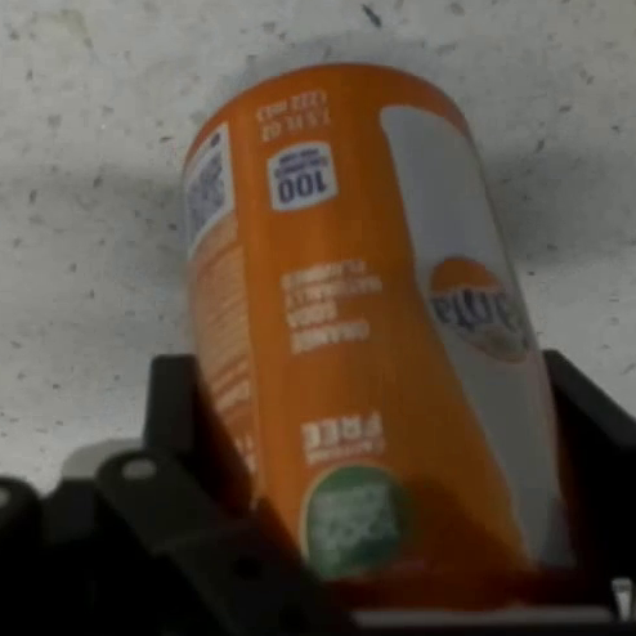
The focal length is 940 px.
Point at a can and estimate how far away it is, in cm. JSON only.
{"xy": [374, 379], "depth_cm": 13.0}
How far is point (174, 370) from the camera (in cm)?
15.9
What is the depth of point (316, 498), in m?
0.124
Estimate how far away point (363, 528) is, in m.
0.119
